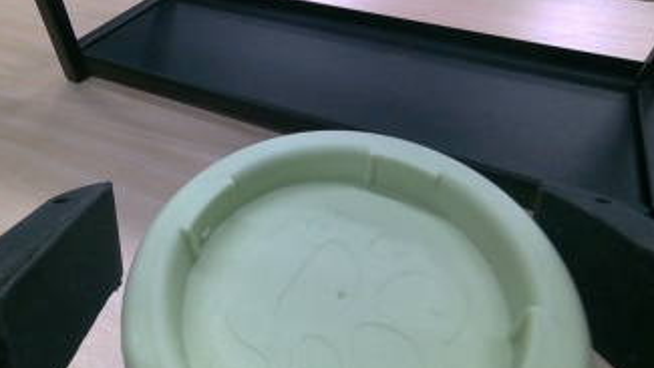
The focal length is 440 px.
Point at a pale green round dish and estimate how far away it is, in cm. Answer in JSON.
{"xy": [351, 286], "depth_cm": 8.6}
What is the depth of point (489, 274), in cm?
8.5
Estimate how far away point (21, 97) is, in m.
0.254
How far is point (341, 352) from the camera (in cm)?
7.7
